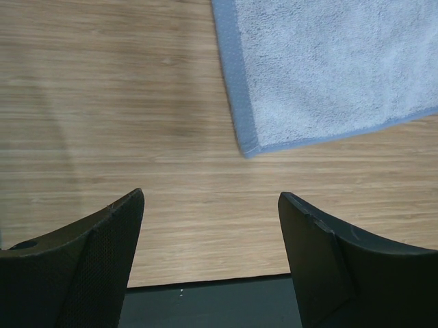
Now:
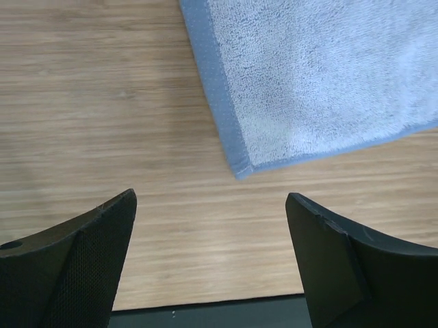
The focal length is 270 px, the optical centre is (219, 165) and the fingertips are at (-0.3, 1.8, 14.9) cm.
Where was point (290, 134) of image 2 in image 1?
[295, 118]
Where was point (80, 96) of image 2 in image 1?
[125, 58]
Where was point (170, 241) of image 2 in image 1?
[188, 212]
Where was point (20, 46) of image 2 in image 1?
[78, 4]
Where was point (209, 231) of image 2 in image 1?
[224, 203]
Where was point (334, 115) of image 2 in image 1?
[331, 104]
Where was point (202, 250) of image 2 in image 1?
[217, 223]
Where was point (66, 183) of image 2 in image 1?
[97, 145]
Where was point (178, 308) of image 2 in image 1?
[186, 286]
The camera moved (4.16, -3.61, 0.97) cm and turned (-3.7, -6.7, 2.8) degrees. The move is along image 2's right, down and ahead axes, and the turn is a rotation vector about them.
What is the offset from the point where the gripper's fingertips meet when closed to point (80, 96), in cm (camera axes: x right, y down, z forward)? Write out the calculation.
Same point in image 1: (125, 58)
Lens distortion: small
Corrected for the turn = (125, 58) rotated by (3.7, 6.7, -2.8) degrees = (152, 45)
Shift in x = 152 − 80 = 72 px
Pixels from centre = 152 − 219 = -67 px
Depth = (focal length × move right − pixels from centre × move ahead) ÷ shift = (270 × 4.16 − (-67) × 0.97) ÷ 72 = (1123.2 − (-64.99)) ÷ 72 = 1188.19 ÷ 72 = 16.5 cm
Right of the camera ≈ -8.7 cm
Down from the camera ≈ -4.3 cm
From the fingertips = (right, down, depth) − fingertips = (-8.7, -4.3, 16.5) − (-0.3, 1.8, 14.9) = (-8.4, -6.1, 1.6) cm
Between the fingers? no
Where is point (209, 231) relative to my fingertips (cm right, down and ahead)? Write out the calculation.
Same point in image 1: (224, 203)
Lens distortion: small
Corrected for the turn = (224, 203) rotated by (3.7, 6.7, -2.8) degrees = (257, 185)
Shift in x = 257 − 209 = 48 px
Pixels from centre = 257 − 219 = 38 px
Depth = (focal length × move right − pixels from centre × move ahead) ÷ shift = (270 × 4.16 − 38 × 0.97) ÷ 48 = (1123.2 − 36.86) ÷ 48 = 1086.34 ÷ 48 = 22.6 cm
Right of the camera = (x − centre x) × depth ÷ focal length = (209 − 219) × 22.6 ÷ 270 = -0.8 cm
Down from the camera = (y − centre y) × depth ÷ focal length = (231 − 165) × 22.6 ÷ 270 = 5.5 cm
From the fingertips = (right, down, depth) − fingertips = (-0.8, 5.5, 22.6) − (-0.3, 1.8, 14.9) = (-0.5, 3.7, 7.7) cm
Between the fingers? no
